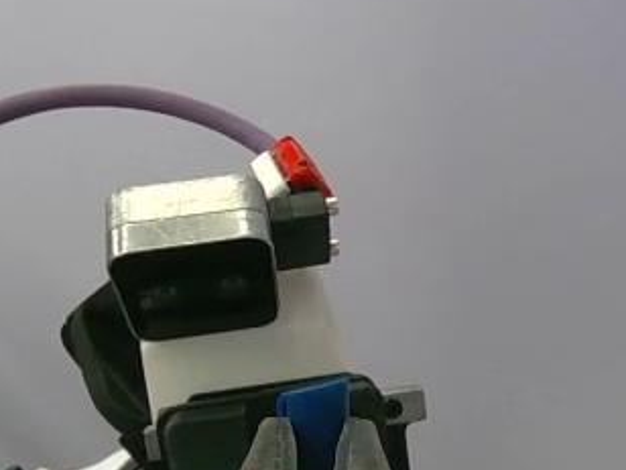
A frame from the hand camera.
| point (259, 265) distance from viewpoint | 21.1 cm. |
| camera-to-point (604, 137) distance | 63.7 cm. |
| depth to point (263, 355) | 22.8 cm. |
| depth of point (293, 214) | 21.9 cm. |
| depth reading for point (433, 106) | 65.6 cm. |
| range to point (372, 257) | 68.9 cm. |
